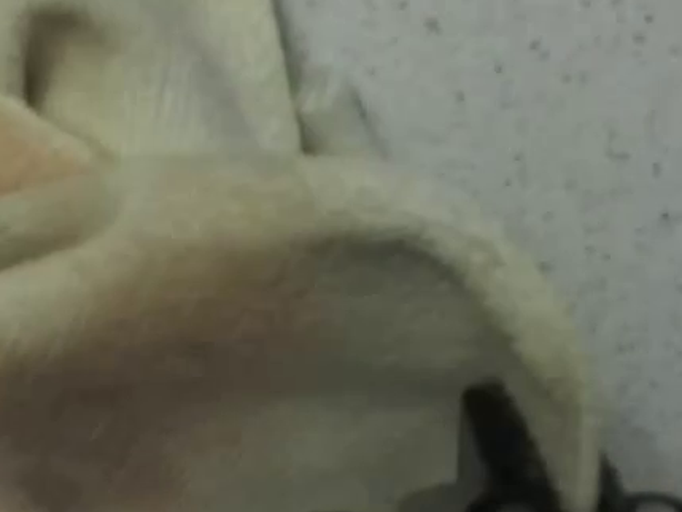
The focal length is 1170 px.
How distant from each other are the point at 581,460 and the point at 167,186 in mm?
84

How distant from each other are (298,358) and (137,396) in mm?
30

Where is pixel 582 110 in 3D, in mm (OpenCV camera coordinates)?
(44, -26, 217)

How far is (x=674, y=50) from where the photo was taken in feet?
0.698

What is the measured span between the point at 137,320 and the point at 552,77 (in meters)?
0.087

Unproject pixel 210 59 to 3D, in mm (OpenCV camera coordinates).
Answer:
(-23, -35, 208)

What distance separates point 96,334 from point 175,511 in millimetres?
40

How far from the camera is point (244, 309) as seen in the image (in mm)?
194

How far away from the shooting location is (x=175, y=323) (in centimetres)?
19.5

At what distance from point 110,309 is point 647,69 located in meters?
0.105

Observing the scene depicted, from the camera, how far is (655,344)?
0.230 metres

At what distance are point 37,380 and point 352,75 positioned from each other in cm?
7.9

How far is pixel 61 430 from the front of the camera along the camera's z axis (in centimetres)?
20.5

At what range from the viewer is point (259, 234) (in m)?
0.187

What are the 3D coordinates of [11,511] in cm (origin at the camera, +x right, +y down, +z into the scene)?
(-6.1, 4.7, 21.2)

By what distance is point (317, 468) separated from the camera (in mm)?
210

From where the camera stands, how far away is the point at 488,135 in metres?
0.219

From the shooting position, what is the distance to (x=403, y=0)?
0.212 meters
